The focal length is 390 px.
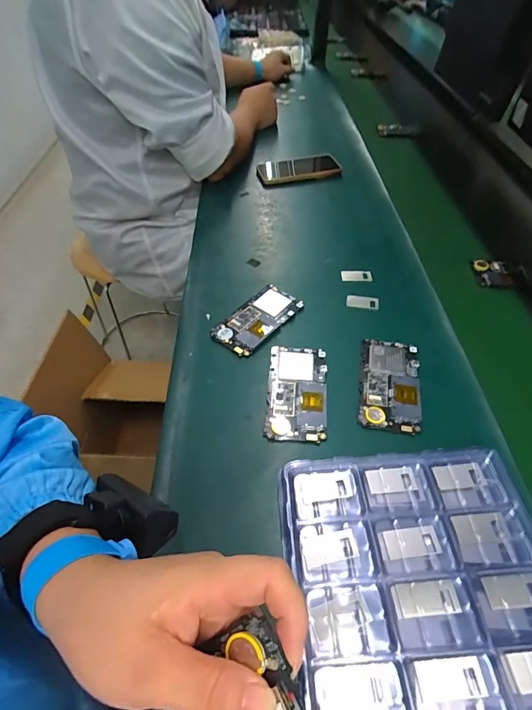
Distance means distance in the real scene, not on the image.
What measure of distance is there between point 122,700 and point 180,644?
1.16 inches

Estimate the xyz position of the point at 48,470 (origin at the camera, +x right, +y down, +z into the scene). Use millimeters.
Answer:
(-150, 79, 269)

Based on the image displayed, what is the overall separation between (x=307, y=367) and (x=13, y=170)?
4.454 feet

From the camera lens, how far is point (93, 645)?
17.5cm

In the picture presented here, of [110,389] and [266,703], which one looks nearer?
[266,703]

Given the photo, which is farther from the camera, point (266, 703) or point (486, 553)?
point (486, 553)

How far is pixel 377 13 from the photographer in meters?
2.10

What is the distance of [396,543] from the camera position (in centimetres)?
32.5

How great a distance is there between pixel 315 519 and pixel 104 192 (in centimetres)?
75.6

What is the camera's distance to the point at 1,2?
26.69 inches

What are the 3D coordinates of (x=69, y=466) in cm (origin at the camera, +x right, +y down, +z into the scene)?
(-14.2, 8.1, 28.3)

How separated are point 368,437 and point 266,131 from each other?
0.84m

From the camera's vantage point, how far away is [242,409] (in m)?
0.44

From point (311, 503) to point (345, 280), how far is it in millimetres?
346

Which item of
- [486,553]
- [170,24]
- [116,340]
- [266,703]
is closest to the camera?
[266,703]

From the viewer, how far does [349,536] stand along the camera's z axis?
1.073ft

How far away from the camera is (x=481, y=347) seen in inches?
23.48

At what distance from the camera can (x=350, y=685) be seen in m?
0.27

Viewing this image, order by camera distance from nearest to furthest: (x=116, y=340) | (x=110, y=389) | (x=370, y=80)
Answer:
(x=110, y=389) → (x=370, y=80) → (x=116, y=340)

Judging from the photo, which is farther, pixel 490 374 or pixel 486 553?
pixel 490 374

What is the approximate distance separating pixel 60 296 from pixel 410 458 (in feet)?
5.27

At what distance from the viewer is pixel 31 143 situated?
1.15 metres

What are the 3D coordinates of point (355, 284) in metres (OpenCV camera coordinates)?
(0.132, -0.104, 0.573)
